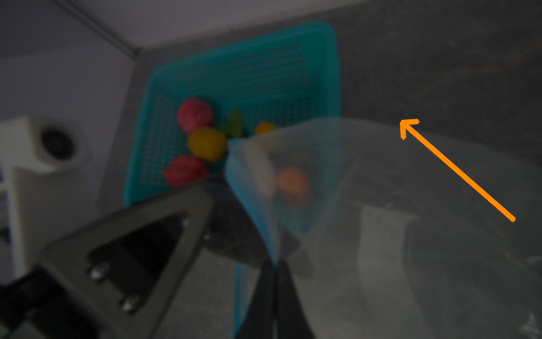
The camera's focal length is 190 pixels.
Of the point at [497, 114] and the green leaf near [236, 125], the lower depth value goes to the point at [497, 114].
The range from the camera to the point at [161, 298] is 9.5 cm.
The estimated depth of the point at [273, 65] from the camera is 32.0 cm.
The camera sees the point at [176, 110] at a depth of 41.1 cm.
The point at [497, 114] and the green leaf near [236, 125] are 40.2 cm apart.
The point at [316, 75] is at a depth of 32.0 cm.
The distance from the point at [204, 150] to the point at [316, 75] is 23.4 cm.
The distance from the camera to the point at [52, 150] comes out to 11.8 cm.
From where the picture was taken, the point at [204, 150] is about 35.4 cm away.
